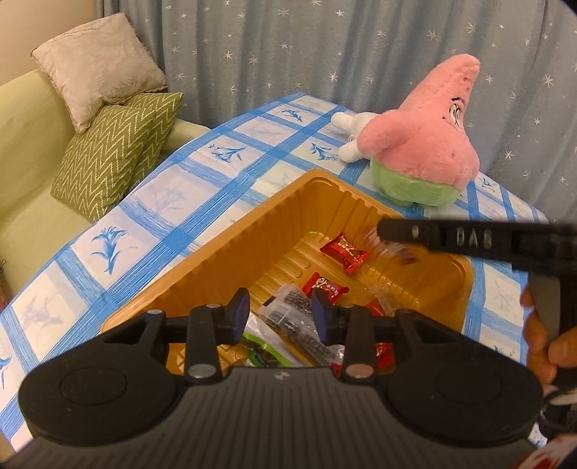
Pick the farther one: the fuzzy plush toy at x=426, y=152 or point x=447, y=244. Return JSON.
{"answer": "fuzzy plush toy at x=426, y=152"}
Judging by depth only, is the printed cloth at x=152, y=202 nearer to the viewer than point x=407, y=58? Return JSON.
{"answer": true}
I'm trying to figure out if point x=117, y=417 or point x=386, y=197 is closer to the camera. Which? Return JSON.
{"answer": "point x=117, y=417"}
